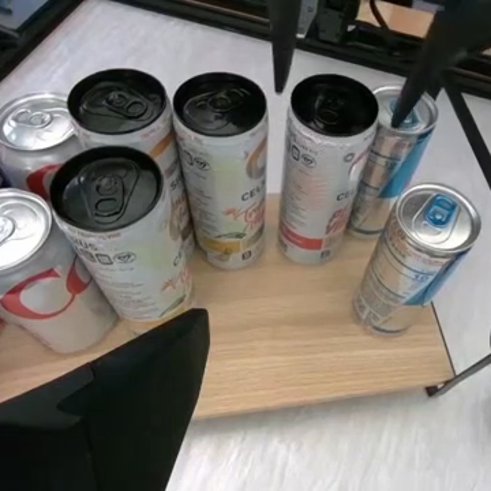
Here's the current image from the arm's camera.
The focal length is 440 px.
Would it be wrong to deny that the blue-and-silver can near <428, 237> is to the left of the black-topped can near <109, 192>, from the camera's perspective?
No.
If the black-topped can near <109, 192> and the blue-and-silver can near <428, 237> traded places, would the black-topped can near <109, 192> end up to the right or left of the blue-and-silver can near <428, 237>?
Right.
